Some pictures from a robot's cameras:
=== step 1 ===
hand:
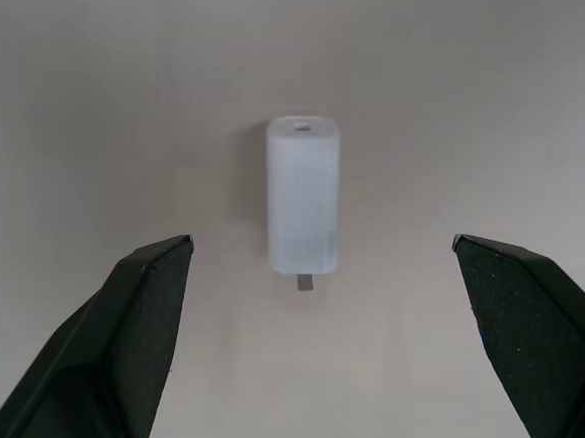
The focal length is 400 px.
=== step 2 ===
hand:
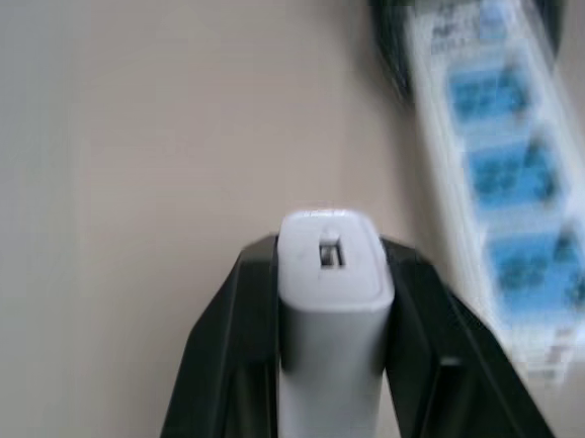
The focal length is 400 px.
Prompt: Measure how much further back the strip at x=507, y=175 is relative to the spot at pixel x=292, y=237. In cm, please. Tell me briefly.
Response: 8.3 centimeters, approximately.

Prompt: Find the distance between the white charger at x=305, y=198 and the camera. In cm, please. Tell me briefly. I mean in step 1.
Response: I'd estimate 12.6 centimeters.

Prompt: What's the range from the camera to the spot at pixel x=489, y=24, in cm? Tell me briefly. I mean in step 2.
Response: 18.4 centimeters from the camera.

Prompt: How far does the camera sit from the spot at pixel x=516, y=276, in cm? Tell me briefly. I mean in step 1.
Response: The spot at pixel x=516, y=276 sits about 7.9 centimeters away.

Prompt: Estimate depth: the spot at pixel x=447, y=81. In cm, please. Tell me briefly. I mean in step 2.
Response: It's roughly 18.8 centimeters from the lens.

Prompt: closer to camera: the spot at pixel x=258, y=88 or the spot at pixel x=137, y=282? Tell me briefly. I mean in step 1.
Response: The spot at pixel x=137, y=282 is the nearer one.

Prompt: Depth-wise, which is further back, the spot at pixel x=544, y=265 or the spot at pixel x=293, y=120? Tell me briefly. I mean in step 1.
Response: The spot at pixel x=293, y=120 is deeper.

